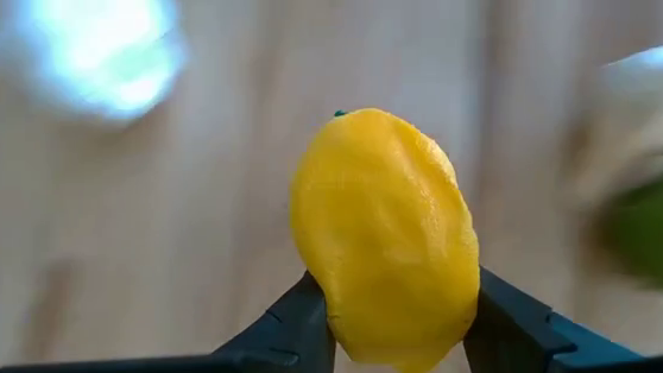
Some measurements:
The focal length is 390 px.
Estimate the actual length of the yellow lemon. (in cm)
6.3
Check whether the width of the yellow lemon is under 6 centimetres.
yes
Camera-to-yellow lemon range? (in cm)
8.3
